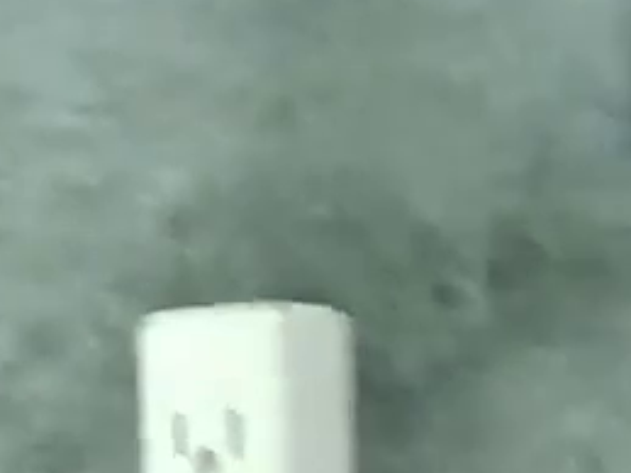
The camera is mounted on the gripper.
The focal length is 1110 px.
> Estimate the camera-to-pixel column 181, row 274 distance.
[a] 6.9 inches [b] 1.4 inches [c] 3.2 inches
[a] 6.9 inches
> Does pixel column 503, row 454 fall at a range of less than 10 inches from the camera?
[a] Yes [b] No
[a] Yes
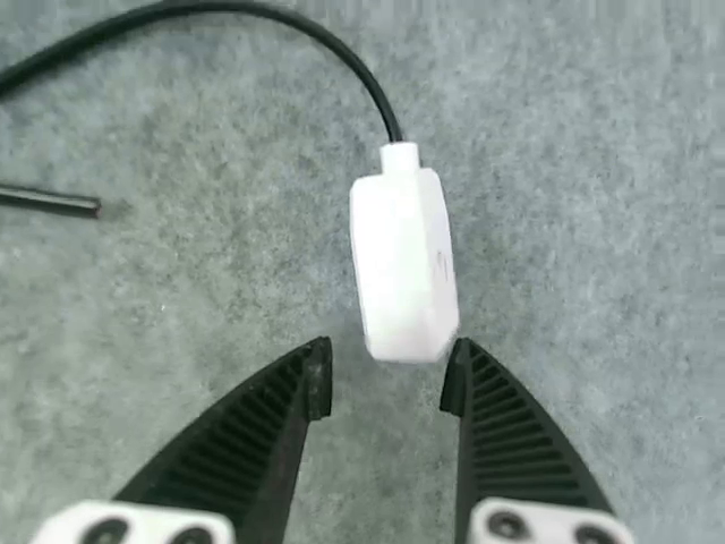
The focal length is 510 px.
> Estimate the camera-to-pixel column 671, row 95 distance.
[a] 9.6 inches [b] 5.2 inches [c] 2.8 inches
[a] 9.6 inches
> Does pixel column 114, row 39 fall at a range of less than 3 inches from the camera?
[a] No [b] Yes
[a] No
